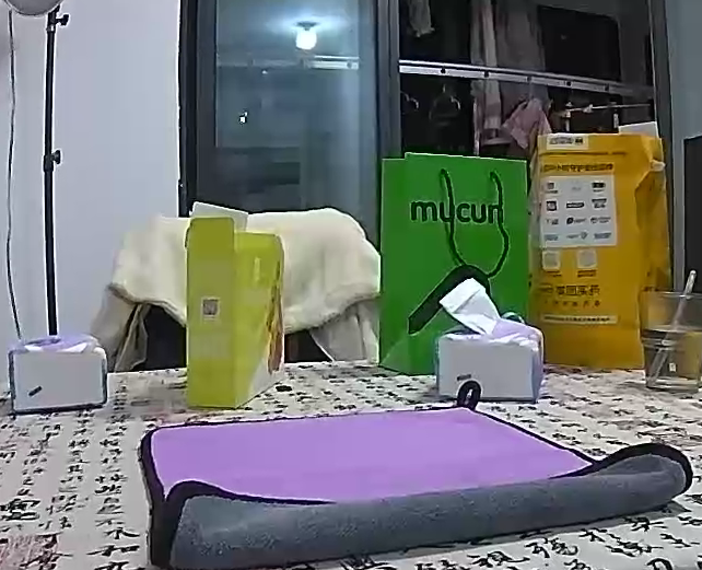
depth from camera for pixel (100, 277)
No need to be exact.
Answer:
Depth: 2.2m.
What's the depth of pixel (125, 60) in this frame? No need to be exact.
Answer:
2.3m or so.
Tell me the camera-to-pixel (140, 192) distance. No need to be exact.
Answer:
Its depth is about 2.3m.
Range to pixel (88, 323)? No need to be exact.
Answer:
Approximately 2.2m.
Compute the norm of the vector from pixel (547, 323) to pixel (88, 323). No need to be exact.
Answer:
Roughly 1.5m.
